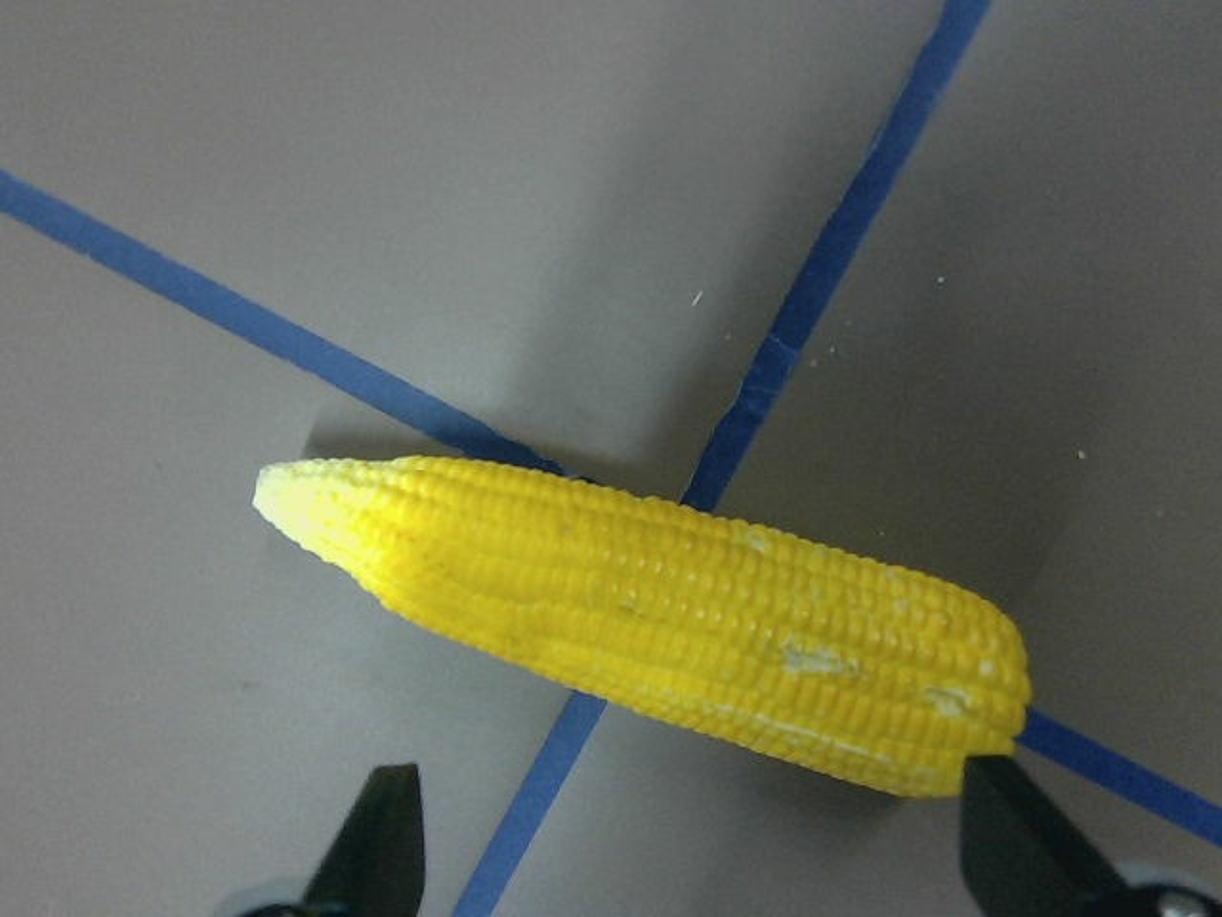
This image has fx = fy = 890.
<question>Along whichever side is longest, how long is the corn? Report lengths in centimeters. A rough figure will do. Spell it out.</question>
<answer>eighteen centimetres</answer>
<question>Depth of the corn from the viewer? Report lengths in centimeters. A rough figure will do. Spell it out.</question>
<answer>nineteen centimetres</answer>
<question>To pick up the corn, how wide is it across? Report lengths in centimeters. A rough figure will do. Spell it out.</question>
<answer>five centimetres</answer>
